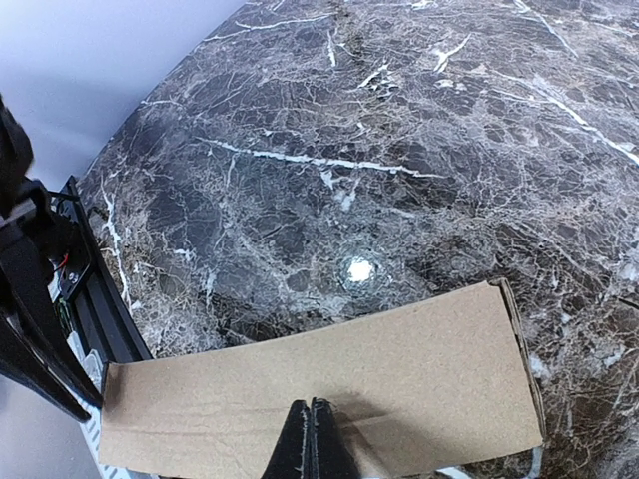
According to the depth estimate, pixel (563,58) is 211 millimetres from the camera.
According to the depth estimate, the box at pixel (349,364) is 99 millimetres from the camera.
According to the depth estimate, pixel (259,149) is 309 millimetres from the camera.
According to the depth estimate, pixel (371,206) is 230 millimetres from the camera.
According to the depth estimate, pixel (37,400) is 301 millimetres from the camera.
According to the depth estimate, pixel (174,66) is 541 millimetres from the camera.
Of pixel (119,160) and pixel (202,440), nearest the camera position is pixel (202,440).
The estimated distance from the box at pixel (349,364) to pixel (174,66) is 627 millimetres.
